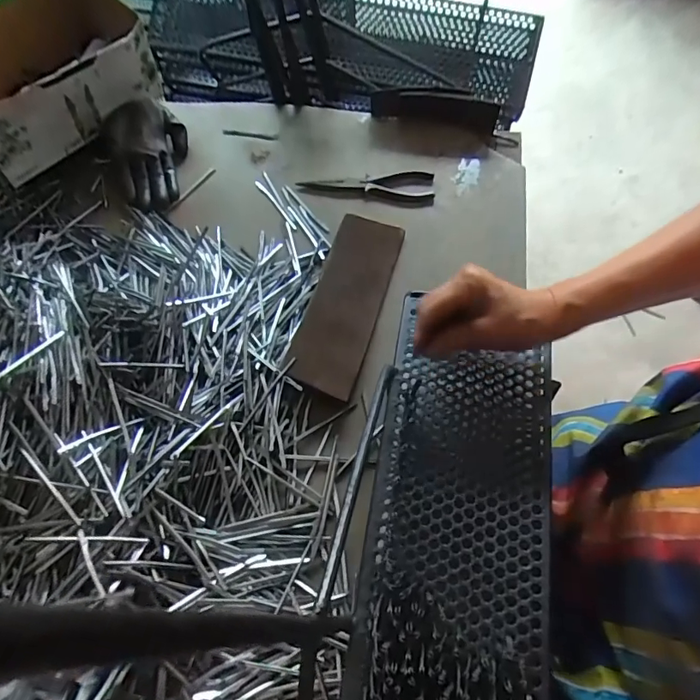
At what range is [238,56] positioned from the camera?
78.2 cm

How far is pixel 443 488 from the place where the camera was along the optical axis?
41.6cm

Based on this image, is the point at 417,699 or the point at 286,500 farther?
the point at 286,500

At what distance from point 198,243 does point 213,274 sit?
6.3 centimetres

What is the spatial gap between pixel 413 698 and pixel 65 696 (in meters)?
0.261

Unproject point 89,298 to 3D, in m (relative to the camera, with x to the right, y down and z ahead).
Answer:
(-0.289, -0.057, 0.533)

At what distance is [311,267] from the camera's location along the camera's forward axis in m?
0.604

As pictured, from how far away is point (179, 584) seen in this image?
1.442 feet

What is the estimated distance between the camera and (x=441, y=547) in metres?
0.394

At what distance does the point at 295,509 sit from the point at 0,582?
0.261 m

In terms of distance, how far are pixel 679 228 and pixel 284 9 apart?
0.509 meters

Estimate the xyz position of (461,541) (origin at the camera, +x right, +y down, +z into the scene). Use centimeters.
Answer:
(9.1, 15.8, 39.6)

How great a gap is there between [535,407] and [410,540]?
0.549 feet

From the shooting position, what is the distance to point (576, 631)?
1.435 feet

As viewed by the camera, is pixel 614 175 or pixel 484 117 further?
pixel 614 175

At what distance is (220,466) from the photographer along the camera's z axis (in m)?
0.490

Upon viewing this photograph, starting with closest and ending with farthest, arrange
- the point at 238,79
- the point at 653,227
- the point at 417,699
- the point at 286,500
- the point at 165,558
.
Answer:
the point at 417,699
the point at 165,558
the point at 286,500
the point at 238,79
the point at 653,227

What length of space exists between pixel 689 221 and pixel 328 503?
0.403 meters

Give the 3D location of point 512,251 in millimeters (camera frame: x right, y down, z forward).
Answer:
(217, -131, 640)

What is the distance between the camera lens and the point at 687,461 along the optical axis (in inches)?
13.87

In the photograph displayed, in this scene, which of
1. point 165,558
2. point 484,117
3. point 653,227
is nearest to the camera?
point 165,558

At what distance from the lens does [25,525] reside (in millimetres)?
432

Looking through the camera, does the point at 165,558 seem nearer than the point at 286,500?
Yes
